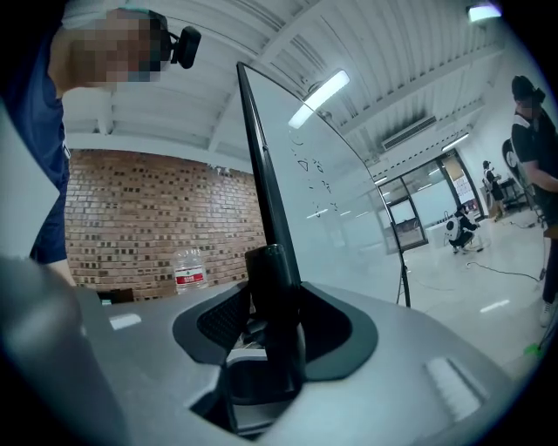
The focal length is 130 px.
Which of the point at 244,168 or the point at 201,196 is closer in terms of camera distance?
the point at 201,196

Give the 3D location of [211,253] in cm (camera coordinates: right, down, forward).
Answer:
(-59.5, 29.4, 105.7)

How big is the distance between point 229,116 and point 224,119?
62mm

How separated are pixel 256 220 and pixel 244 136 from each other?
1.078 meters

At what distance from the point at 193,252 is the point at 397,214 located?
4043 mm

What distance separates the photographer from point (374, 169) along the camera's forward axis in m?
2.672

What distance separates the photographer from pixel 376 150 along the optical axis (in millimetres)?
2172

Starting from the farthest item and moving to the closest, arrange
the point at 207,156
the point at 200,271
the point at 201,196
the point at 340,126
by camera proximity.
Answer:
the point at 340,126, the point at 207,156, the point at 201,196, the point at 200,271

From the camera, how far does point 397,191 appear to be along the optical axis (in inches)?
106.11

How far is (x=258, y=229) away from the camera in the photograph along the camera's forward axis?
1505 millimetres

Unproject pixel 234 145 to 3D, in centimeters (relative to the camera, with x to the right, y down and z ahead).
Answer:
(-59.5, -98.6, 153.8)

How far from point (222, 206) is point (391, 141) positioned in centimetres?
300.3

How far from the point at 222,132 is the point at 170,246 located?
4.395ft

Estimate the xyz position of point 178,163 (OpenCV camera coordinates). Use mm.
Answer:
(-1042, -588, 1098)

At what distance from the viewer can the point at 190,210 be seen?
3.476 feet

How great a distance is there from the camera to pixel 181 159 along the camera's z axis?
113.7 centimetres

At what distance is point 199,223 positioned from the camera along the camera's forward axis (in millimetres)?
1077

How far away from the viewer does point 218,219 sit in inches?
47.85

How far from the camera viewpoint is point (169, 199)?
954 mm

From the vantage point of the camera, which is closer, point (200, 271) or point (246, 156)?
point (200, 271)

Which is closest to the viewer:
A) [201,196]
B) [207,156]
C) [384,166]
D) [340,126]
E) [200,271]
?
[200,271]

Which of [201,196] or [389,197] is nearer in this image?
[201,196]

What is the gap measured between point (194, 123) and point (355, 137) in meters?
2.350
